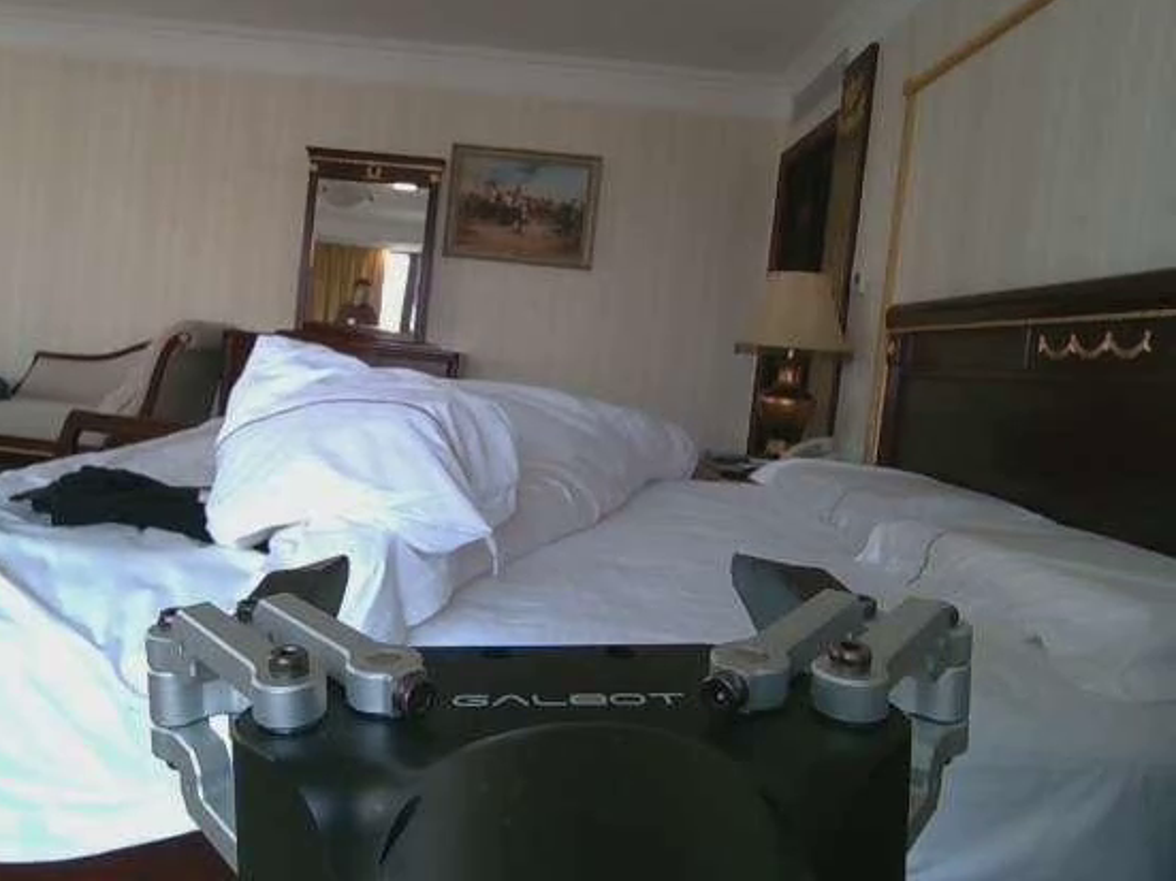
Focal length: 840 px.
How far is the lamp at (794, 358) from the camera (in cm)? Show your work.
Real size ≈ 54.8 cm
Edges: (772, 271), (809, 414)
Size in pixels = √((809 − 772)² + (414 − 271)²) = 148 px
Depth = focal length × real size ÷ size in pixels = 840 × 54.8 ÷ 148 = 311.0 cm
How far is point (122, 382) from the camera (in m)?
4.389
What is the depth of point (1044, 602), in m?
1.149
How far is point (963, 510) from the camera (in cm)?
175.7
